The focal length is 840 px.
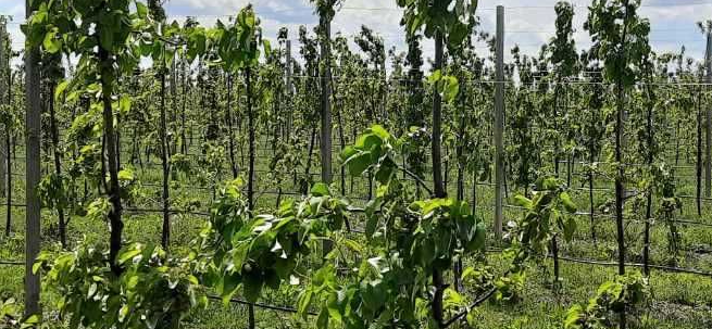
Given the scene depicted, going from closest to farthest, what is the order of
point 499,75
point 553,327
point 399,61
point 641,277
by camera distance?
point 641,277
point 553,327
point 499,75
point 399,61

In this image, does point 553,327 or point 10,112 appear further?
point 10,112

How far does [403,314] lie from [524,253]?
93 centimetres

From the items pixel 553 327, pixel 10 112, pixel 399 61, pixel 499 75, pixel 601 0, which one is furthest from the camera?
pixel 399 61

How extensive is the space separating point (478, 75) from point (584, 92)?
2.99 meters

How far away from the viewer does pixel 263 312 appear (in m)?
12.1

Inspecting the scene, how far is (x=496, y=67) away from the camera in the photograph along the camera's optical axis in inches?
547

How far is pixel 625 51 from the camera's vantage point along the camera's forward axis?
8193mm

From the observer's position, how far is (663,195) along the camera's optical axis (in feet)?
34.2

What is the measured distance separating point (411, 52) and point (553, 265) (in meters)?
7.07

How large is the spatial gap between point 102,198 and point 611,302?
2.42 metres

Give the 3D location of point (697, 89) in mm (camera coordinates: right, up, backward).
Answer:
(11167, 2454, -26969)

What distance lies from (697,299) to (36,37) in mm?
12169

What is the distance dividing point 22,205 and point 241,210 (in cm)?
2123

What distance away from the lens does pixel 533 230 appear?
319 centimetres

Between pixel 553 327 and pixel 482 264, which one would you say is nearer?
pixel 482 264

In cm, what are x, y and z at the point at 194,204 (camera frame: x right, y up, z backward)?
(-381, -93, -2019)

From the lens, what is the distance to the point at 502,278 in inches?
137

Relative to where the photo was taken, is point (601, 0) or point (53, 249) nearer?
point (53, 249)

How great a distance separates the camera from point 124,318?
3141 mm

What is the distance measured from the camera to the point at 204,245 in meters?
3.31

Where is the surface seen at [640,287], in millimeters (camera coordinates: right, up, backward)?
(1603, -683, -4734)

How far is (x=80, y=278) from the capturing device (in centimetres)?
326
